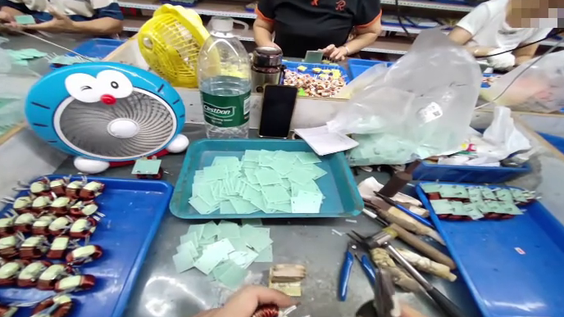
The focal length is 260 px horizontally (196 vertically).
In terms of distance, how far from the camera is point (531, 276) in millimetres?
458

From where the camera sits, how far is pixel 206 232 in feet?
1.368

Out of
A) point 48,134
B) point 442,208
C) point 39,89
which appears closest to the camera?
point 39,89

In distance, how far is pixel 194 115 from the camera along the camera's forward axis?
0.650m

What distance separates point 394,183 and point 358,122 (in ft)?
0.557

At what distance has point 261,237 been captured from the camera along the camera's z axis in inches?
16.97

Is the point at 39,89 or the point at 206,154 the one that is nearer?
the point at 39,89

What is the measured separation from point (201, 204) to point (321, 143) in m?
0.300

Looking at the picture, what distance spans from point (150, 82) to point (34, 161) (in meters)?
0.286

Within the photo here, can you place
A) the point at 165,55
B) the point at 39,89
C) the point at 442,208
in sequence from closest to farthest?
1. the point at 39,89
2. the point at 442,208
3. the point at 165,55

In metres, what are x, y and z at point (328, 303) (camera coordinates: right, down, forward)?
(0.066, 0.282, 0.370)

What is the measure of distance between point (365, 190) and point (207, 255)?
0.343 metres

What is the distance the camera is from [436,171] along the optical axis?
576mm

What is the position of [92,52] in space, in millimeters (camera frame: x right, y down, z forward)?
(-712, -525, 947)

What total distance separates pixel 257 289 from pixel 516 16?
1.442 meters

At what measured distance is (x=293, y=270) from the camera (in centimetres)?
35.2

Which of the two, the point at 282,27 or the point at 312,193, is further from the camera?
the point at 282,27

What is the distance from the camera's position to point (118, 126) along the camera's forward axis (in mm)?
429

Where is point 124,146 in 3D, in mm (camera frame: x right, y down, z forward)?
(-292, -29, 462)

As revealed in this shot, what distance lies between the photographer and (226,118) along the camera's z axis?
1.737ft

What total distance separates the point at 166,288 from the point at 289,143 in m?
0.425

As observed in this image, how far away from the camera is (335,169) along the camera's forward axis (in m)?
0.559

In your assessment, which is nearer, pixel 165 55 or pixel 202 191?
pixel 202 191
